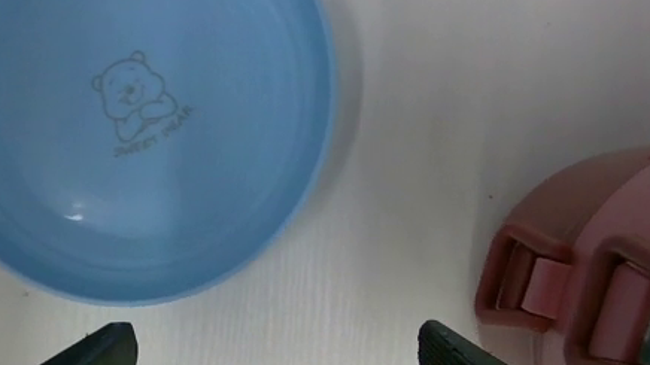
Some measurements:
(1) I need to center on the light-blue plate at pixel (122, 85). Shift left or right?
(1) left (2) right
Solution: 1
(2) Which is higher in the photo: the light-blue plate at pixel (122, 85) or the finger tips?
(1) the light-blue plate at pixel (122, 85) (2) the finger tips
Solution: 1
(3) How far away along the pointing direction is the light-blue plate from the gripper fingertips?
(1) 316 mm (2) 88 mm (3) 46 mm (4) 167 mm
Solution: 4
